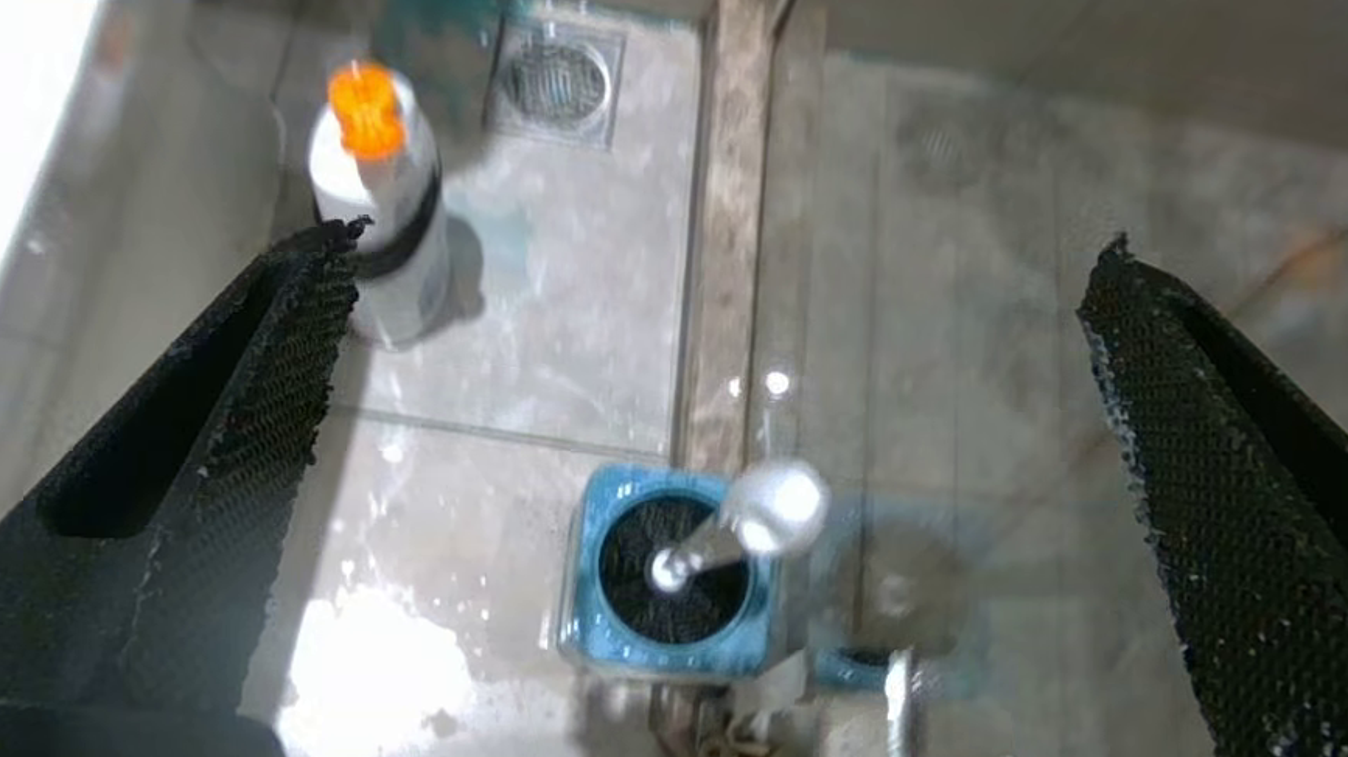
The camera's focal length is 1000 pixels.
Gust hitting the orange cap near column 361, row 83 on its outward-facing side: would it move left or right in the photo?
right
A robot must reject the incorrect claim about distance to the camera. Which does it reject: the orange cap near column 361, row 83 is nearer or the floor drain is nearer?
the floor drain is nearer
